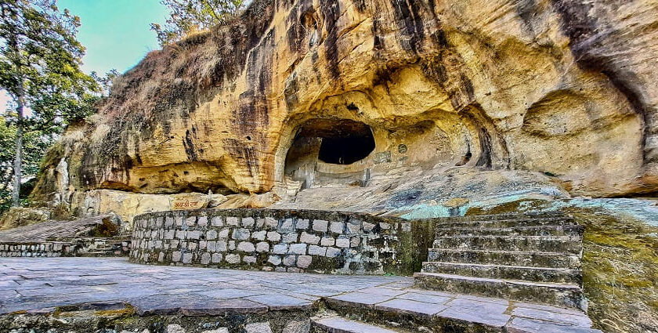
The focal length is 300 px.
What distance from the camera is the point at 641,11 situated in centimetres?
511

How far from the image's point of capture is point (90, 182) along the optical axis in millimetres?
13320

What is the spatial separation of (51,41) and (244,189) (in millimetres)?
13614

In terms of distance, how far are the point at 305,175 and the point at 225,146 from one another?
11.3 ft

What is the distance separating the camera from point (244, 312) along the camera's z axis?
1.78 metres

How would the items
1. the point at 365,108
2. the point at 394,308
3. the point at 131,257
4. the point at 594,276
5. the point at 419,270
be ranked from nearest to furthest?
the point at 394,308
the point at 594,276
the point at 419,270
the point at 131,257
the point at 365,108

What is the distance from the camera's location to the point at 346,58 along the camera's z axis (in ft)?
27.3

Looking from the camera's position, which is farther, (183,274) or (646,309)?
(183,274)

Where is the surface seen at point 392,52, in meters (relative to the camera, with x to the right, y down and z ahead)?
(1.69, -3.01, 7.87)

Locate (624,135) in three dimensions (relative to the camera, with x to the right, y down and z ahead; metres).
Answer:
(5.83, -0.60, 5.86)

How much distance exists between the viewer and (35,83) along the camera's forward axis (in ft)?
49.6

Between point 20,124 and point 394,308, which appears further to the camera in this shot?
point 20,124

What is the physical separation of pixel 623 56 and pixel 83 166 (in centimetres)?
1852

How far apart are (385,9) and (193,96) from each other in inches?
316

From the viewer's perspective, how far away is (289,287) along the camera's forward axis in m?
2.58

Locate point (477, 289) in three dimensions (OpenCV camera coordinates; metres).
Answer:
(1.19, 0.99, 2.39)

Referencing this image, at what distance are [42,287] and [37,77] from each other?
18.9 metres

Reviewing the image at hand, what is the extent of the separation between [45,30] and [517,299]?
22.1 meters

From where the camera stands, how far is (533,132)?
22.7 ft

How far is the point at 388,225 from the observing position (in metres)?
4.02

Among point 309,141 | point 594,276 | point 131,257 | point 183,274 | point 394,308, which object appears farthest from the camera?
point 309,141

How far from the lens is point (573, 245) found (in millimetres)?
2523

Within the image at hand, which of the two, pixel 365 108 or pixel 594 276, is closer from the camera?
pixel 594 276
